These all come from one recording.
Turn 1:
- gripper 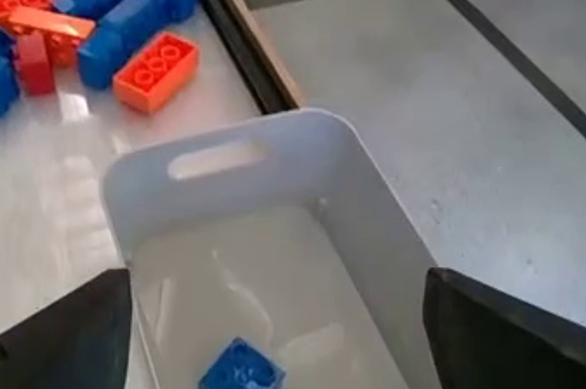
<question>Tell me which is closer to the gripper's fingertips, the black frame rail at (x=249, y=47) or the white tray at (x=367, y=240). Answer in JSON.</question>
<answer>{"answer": "white tray"}</answer>
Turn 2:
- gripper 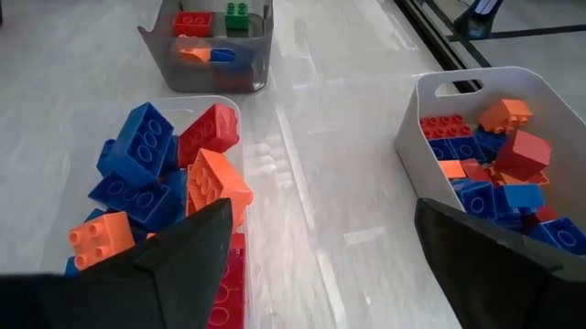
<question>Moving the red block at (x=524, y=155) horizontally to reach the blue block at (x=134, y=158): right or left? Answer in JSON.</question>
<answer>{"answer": "left"}</answer>
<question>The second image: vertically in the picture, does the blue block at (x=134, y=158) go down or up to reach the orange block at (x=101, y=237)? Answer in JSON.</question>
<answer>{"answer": "down"}</answer>
